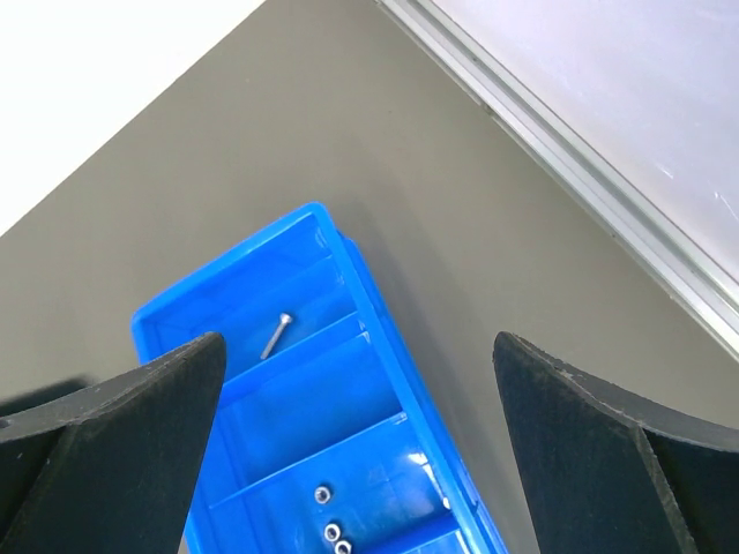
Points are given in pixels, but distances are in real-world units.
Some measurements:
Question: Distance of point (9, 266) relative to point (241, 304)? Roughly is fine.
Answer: About 37 centimetres.

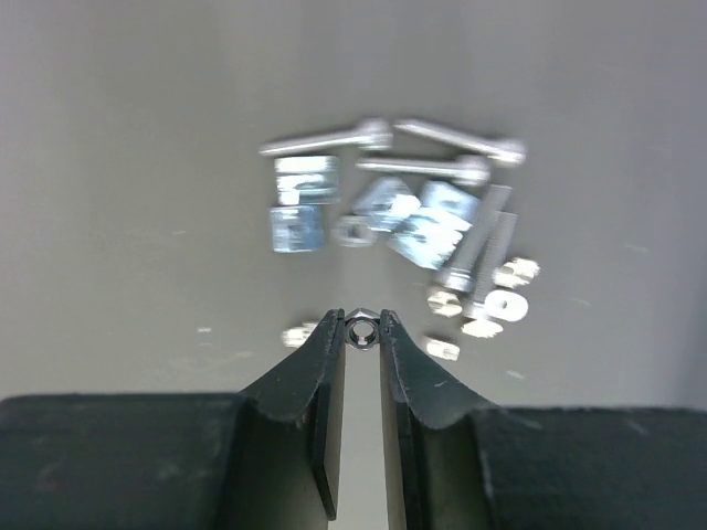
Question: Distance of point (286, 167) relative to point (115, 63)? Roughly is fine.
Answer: About 8 centimetres.

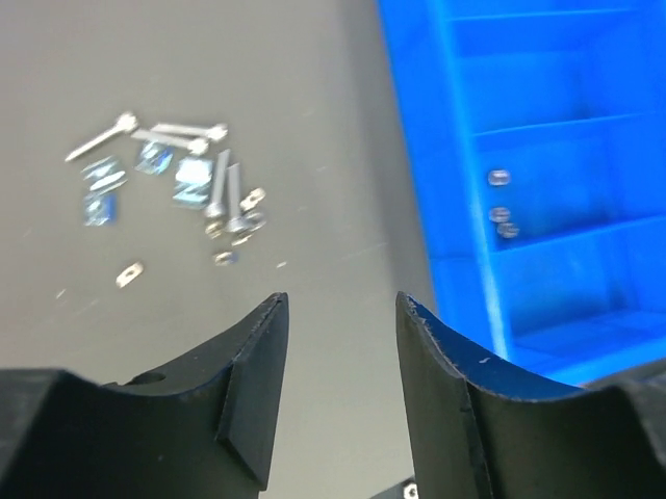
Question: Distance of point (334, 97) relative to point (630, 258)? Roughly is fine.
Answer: About 29 centimetres.

